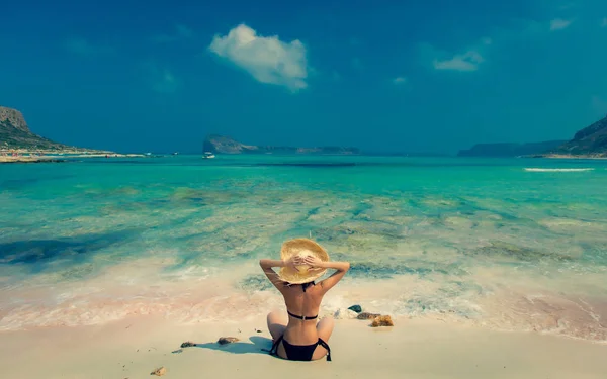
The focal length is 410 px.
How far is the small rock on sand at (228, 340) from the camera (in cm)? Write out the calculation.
Edges: (216, 341), (238, 338)
Actual size ≈ 37.4 cm
Size in the image = √((238 - 216)² + (341 - 338)²) = 22 px
Depth = focal length × actual size / size in the image = 410 × 37.4 / 22 = 697.0 cm
